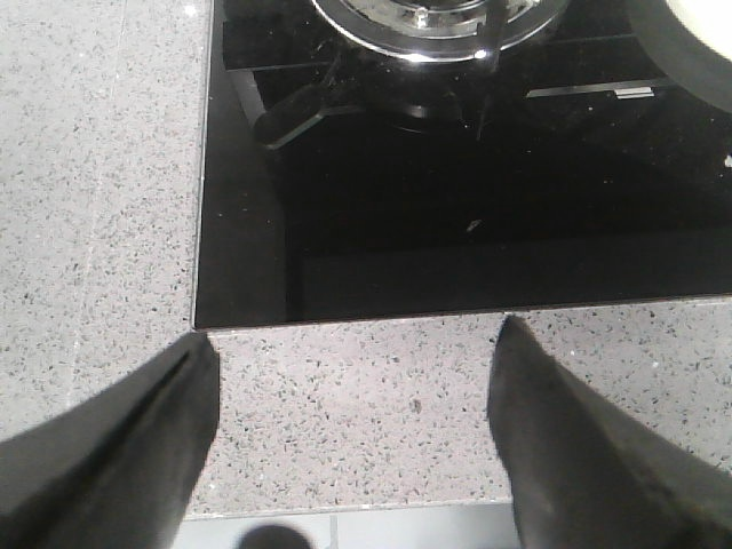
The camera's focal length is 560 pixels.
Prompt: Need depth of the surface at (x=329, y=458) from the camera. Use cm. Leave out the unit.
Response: 26.1

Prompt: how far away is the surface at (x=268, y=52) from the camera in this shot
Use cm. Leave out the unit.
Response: 35.4

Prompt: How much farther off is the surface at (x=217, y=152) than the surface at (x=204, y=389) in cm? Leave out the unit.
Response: 21.9

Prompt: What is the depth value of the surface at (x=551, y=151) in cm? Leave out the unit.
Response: 31.4

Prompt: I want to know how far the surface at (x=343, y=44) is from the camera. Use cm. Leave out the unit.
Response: 35.1

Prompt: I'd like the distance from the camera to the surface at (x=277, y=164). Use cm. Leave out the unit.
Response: 32.1

